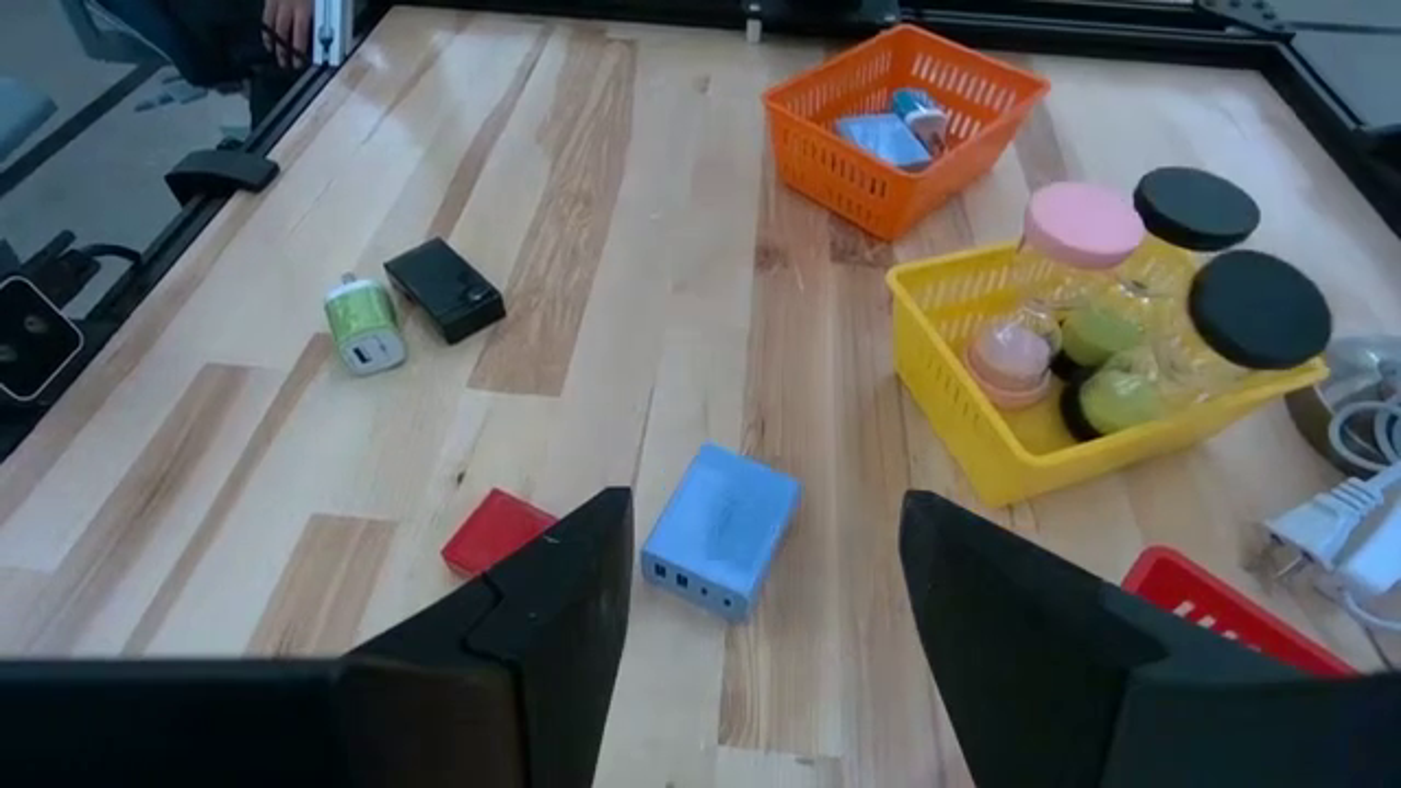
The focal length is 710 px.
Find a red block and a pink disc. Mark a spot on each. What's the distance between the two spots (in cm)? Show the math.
Red block: at (502, 532), depth ≈ 27.6 cm
Pink disc: at (1086, 219), depth ≈ 27.5 cm
Offset in the image plane ≈ 25.8 cm
Depth offset = 27.6 − 27.5 = 0.1 cm
Total distance = √(offset in the image plane² + depth offset²) = √(25.8² + 0.1²) = 25.8 cm
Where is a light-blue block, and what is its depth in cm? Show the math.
Position in the image: (719, 528)
Edges: (687, 599), (753, 458)
Size in pixels = √((753 − 687)² + (599 − 458)²) = 156 px
Physical size ≈ 6.1 cm
Depth = focal length × physical size / size in pixels = 710 × 6.1 / 156 = 27.8 cm
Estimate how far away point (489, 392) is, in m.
0.340
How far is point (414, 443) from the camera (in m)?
0.320
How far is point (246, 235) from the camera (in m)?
0.405
